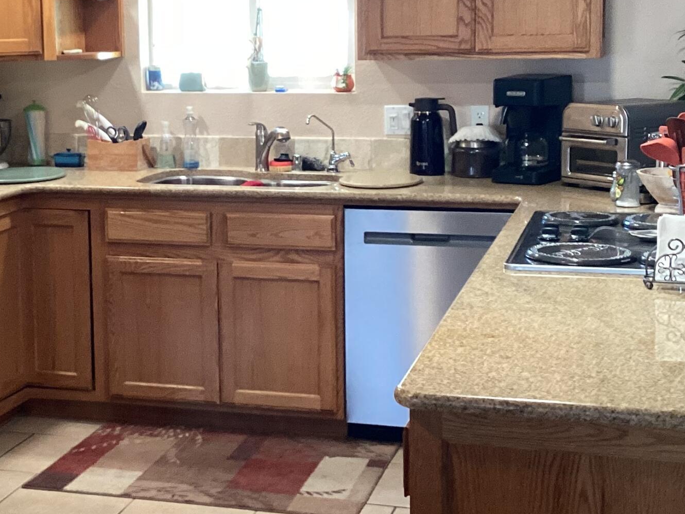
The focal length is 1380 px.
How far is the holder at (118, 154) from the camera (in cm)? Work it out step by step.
Opposite edges: (85, 154), (151, 154)
True size ≈ 26.1 cm
Size in pixels = 151 - 85 = 66 px
Distance from the camera = focal length × true size / size in pixels = 1380 × 26.1 / 66 = 545.7 cm
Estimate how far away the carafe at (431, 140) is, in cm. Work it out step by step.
Opposite edges: (433, 97), (433, 175)
True size ≈ 29.3 cm
Size in pixels = 175 - 97 = 78 px
Distance from the camera = focal length × true size / size in pixels = 1380 × 29.3 / 78 = 518.4 cm
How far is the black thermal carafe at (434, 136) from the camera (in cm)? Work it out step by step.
Opposite edges: (434, 97), (433, 175)
True size ≈ 29.4 cm
Size in pixels = √((434 - 433)² + (175 - 97)²) = 78 px
Distance from the camera = focal length × true size / size in pixels = 1380 × 29.4 / 78 = 520.2 cm
